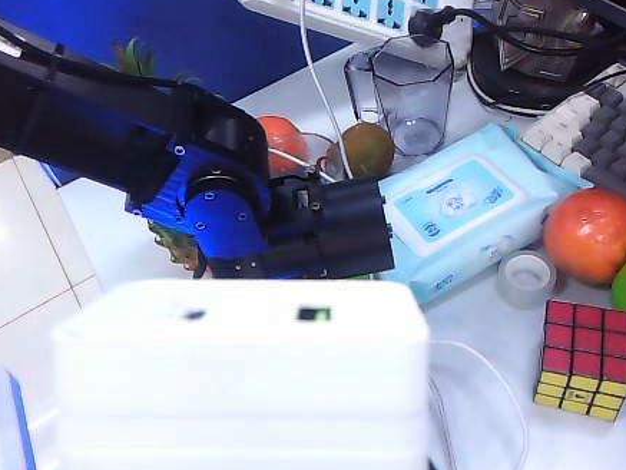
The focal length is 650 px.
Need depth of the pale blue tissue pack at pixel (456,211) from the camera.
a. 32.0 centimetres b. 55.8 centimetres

b

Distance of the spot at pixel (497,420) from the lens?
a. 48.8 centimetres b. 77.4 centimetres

a

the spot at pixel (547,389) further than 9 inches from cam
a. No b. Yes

b

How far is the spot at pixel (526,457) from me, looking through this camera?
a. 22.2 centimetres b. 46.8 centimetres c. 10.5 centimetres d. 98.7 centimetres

b

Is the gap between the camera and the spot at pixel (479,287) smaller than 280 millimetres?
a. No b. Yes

a

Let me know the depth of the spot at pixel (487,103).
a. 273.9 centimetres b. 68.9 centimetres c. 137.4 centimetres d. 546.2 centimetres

b

